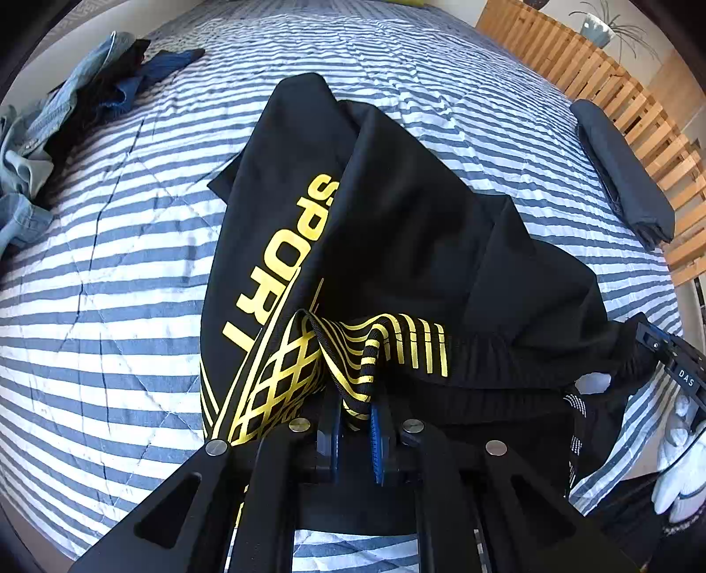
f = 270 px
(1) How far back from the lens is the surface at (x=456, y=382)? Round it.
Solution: 13 centimetres or so.
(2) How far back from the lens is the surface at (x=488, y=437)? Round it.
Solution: 12 centimetres or so.
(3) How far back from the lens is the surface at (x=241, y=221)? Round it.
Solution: 14 centimetres or so.
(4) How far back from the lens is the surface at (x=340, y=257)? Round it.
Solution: 13 centimetres or so.
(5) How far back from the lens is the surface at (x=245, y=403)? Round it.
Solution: 9 centimetres or so.
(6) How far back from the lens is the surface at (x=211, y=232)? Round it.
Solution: 15 centimetres or so.
